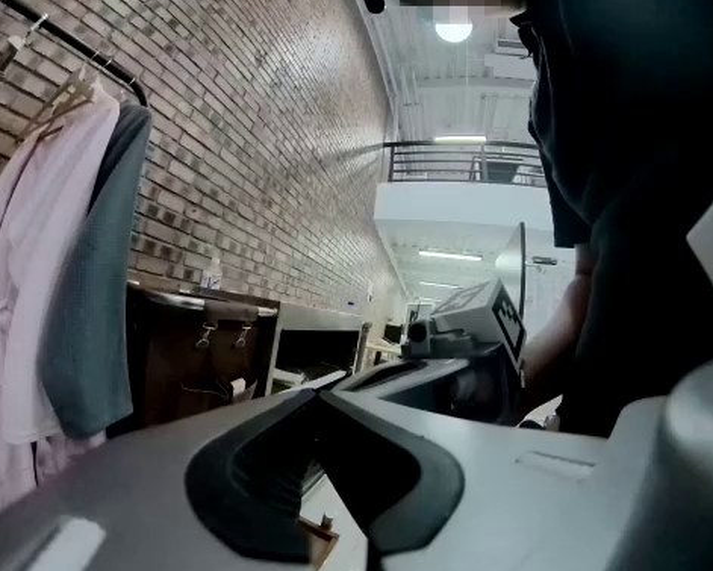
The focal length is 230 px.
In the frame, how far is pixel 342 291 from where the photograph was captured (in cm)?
245.0

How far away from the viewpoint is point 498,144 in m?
3.088

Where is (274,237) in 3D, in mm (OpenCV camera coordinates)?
(-465, -283, 1236)

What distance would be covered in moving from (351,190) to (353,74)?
145.9cm

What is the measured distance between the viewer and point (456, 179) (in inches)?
124.24

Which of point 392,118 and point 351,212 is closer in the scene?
point 351,212

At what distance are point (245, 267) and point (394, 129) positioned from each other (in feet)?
13.526

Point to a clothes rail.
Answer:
(34, 17)

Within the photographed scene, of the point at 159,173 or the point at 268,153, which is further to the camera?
the point at 268,153

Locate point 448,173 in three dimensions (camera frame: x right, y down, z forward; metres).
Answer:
(1.472, -1.710, 3.297)

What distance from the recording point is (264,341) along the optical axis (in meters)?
0.571

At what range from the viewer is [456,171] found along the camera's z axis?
323.7cm

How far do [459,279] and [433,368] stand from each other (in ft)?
17.865

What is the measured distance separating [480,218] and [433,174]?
3.503ft

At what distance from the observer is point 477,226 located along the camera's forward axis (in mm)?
2973

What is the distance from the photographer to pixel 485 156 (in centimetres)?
310.5

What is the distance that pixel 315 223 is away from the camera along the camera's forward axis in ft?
5.536

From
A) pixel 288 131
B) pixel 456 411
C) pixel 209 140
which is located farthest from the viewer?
pixel 288 131
